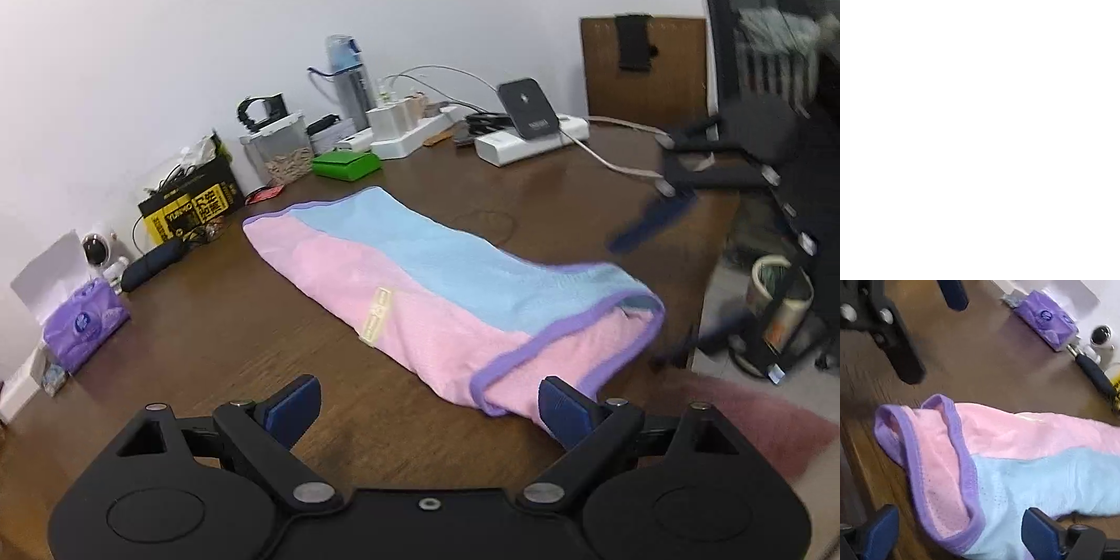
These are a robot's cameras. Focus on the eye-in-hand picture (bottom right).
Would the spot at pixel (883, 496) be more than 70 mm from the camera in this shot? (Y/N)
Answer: Y
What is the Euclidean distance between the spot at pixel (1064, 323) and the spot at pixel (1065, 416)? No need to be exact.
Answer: 33 cm
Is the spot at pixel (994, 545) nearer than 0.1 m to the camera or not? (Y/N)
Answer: N
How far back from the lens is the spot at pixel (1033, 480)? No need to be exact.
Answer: 26 cm
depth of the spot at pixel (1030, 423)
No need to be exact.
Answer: 31 cm
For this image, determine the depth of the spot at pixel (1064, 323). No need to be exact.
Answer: 67 cm
